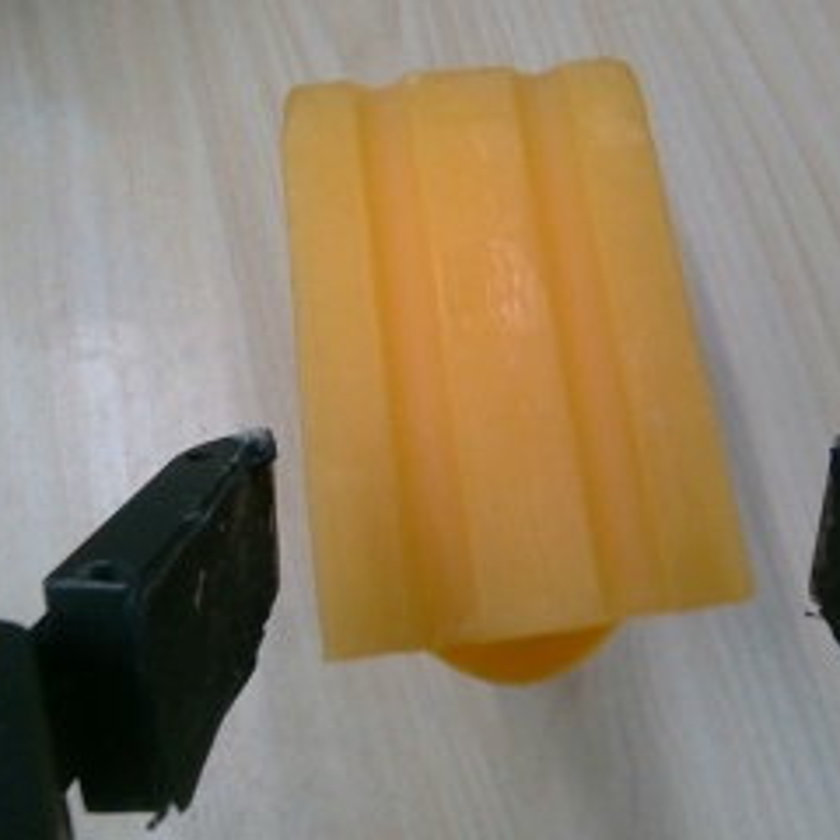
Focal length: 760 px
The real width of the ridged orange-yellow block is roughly 70 mm.
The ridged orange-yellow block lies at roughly 128 mm from the camera.
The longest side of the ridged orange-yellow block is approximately 119 mm.
